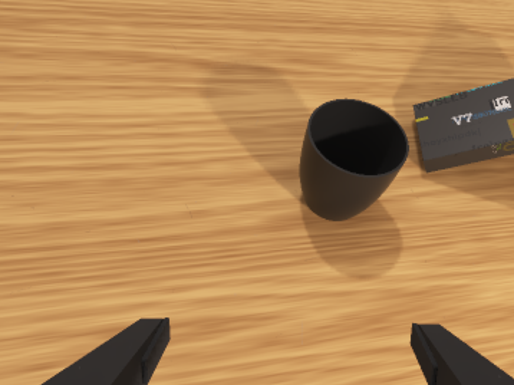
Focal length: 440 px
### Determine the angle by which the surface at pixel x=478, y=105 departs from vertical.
57 degrees

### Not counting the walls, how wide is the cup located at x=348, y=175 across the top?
73 mm

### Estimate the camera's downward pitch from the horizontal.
54 degrees

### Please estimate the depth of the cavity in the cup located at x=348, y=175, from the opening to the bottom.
74 mm

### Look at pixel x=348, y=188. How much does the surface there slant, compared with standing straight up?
2 degrees

